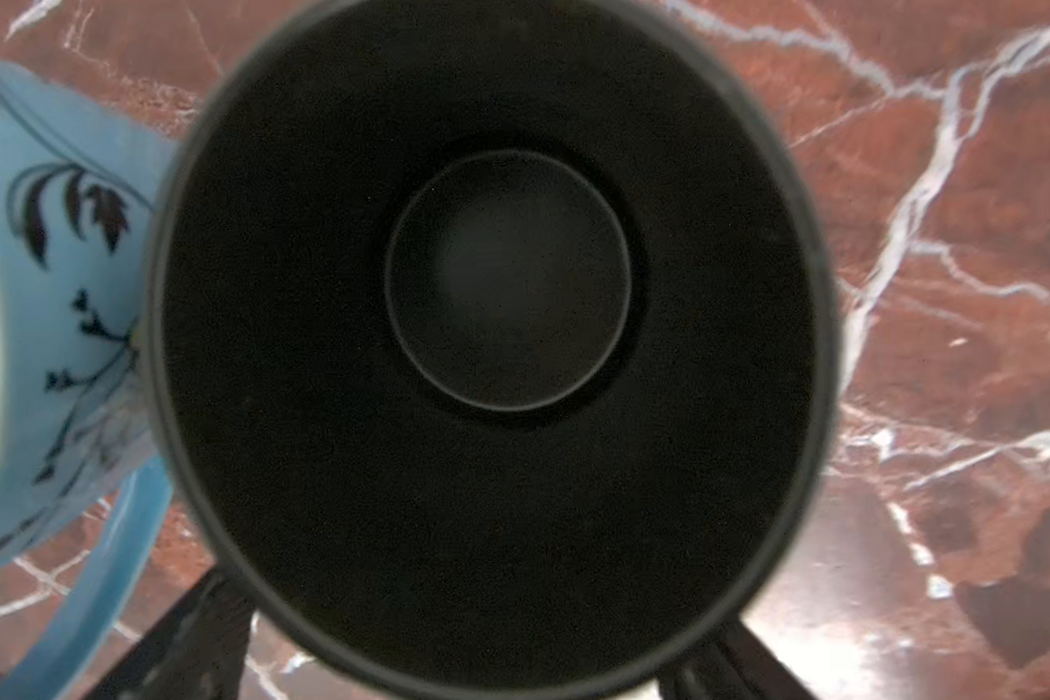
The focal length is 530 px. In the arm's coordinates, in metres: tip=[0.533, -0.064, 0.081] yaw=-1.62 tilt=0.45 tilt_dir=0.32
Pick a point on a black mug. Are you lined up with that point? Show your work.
Black mug: at (505, 281)
Spot straight below the gripper: (444, 591)
Error right in the picture: about 0.007 m
Error up in the picture: about 0.048 m
Picture right, in the arm's axes = (cos(yaw), sin(yaw)) = (cos(-1.62), sin(-1.62)) = (-0.049, -0.999)
Picture up, in the arm's axes = (-sin(yaw), cos(yaw)) = (0.999, -0.049)
Move = error right * picture right + error up * picture up = 0.007 * (-0.049, -0.999) + 0.048 * (0.999, -0.049) = (0.048, -0.009) m
New position = tip + move = (0.533, -0.064) + (0.048, -0.009) = (0.581, -0.073) m
Length of the move = sqrt(0.048^2 + (-0.009)^2) = 0.049 m
Lined up (within 0.02 m)? 0.049 >= 0.02, so no
